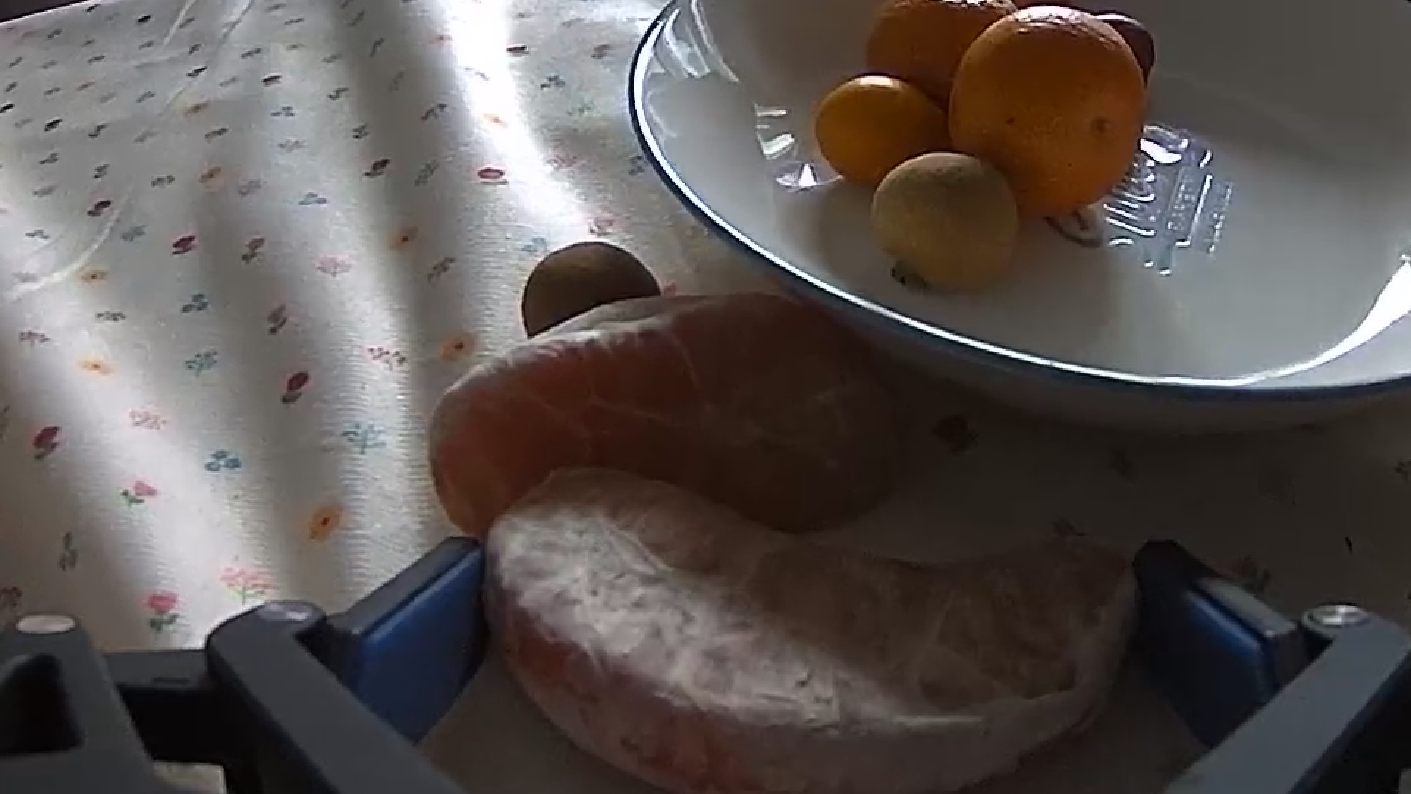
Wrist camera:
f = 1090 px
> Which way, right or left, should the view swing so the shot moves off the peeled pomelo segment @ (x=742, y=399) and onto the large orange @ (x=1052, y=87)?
right
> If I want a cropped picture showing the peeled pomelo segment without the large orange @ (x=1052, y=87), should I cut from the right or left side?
right
